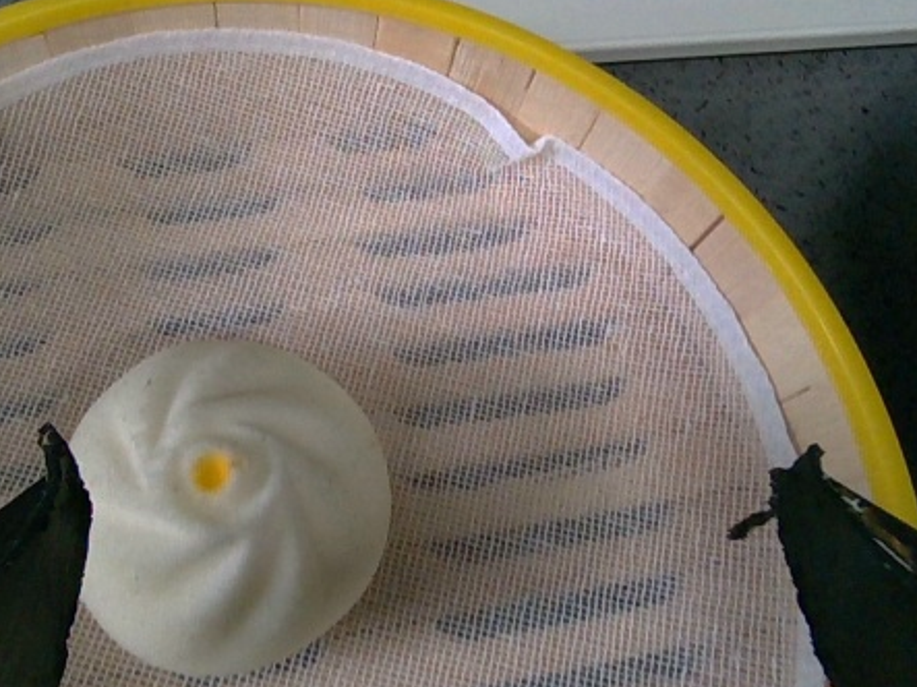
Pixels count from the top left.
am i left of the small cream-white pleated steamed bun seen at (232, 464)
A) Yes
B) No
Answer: B)
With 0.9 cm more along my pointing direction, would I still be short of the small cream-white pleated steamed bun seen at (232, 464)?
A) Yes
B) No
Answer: A)
